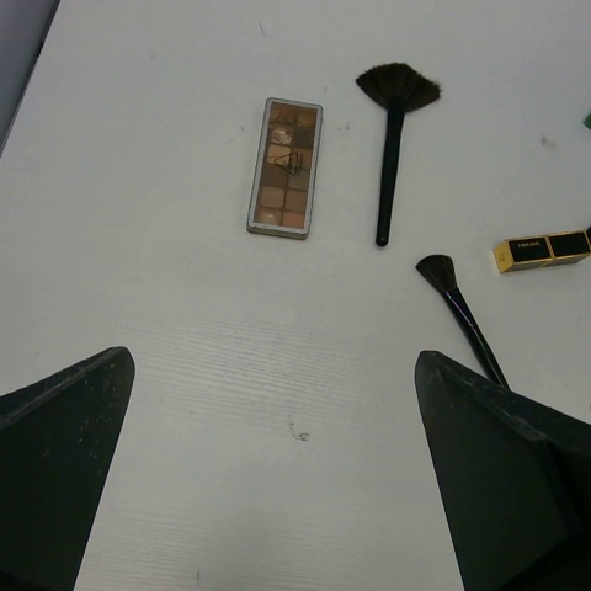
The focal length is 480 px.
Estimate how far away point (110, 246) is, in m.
0.384
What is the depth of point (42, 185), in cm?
39.5
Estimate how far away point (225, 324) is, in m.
0.373
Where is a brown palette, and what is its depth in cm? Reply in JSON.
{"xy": [281, 202], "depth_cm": 40.1}
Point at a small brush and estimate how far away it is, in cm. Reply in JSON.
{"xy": [393, 86], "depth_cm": 44.1}
